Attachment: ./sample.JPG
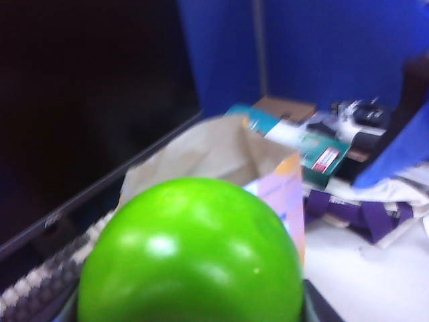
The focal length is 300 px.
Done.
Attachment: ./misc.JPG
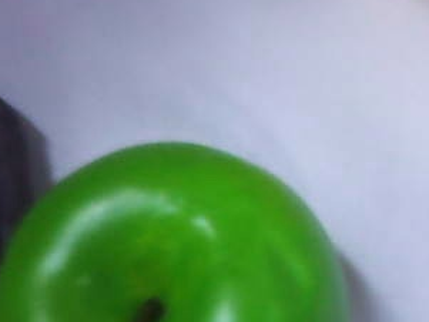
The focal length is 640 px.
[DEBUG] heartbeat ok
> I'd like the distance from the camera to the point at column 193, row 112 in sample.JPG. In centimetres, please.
56.5
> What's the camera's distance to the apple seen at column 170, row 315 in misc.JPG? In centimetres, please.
12.2
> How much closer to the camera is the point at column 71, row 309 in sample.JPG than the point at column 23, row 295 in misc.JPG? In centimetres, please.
4.3
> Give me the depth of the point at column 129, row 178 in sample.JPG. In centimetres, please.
28.8
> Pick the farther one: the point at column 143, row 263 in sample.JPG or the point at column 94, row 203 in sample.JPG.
point at column 94, row 203 in sample.JPG
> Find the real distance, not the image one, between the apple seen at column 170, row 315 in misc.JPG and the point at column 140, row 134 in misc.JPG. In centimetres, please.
9.6
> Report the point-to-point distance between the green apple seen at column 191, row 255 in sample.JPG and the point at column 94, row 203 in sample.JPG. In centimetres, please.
54.4
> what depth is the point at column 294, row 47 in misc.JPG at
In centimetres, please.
20.8
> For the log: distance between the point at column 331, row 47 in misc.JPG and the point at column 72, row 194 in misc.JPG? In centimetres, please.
10.5
